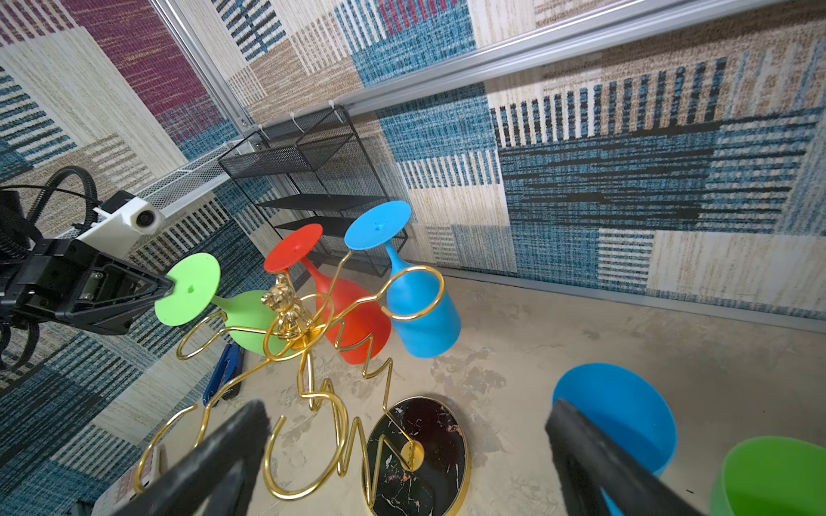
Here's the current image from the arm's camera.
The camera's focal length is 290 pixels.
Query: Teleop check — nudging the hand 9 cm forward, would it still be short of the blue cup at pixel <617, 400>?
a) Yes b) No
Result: a
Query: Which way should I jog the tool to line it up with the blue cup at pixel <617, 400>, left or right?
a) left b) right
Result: b
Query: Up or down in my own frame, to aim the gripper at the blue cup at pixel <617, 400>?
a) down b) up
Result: a
